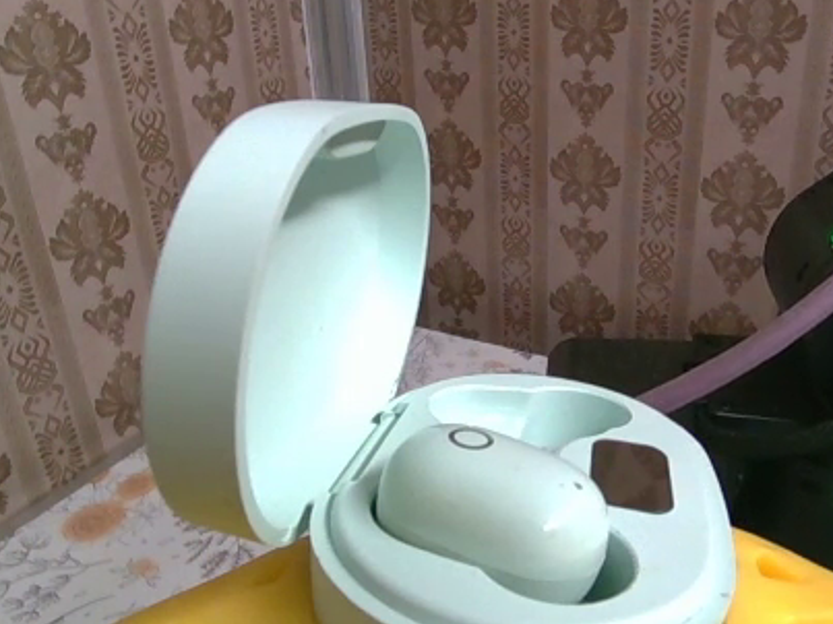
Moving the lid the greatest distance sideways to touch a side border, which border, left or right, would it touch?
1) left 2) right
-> 2
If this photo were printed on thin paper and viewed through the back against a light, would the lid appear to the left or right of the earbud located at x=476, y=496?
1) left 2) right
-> 2
